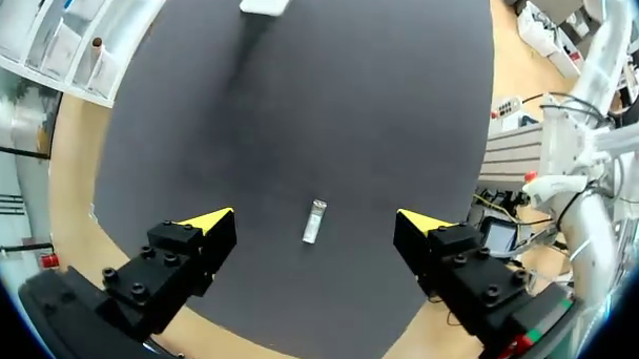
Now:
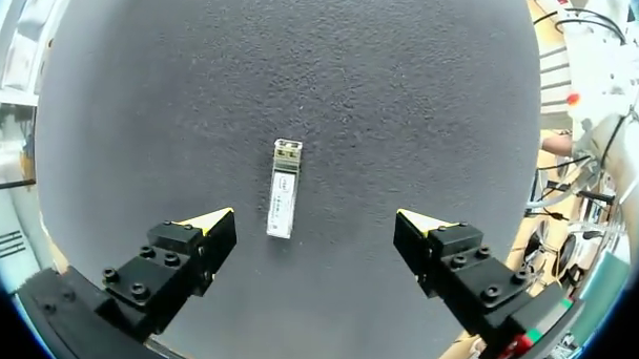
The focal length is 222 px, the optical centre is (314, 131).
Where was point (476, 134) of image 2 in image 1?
[413, 209]
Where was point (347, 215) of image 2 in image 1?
[341, 237]
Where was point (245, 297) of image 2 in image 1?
[283, 274]
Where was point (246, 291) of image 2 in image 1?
[284, 270]
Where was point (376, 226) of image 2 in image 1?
[353, 244]
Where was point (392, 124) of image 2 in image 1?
[367, 200]
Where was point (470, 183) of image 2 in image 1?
hidden
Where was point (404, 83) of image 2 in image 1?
[376, 182]
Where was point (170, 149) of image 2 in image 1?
[259, 196]
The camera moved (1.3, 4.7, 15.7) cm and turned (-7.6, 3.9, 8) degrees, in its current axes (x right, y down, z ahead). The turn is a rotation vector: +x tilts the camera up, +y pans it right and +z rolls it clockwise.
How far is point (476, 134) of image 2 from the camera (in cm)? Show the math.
In image 1: (413, 209)
Lens distortion: too large to triangulate
Depth by eye ≈ 12.0 cm
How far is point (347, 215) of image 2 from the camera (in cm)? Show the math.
In image 1: (341, 237)
Lens distortion: too large to triangulate
Depth by eye ≈ 12.0 cm
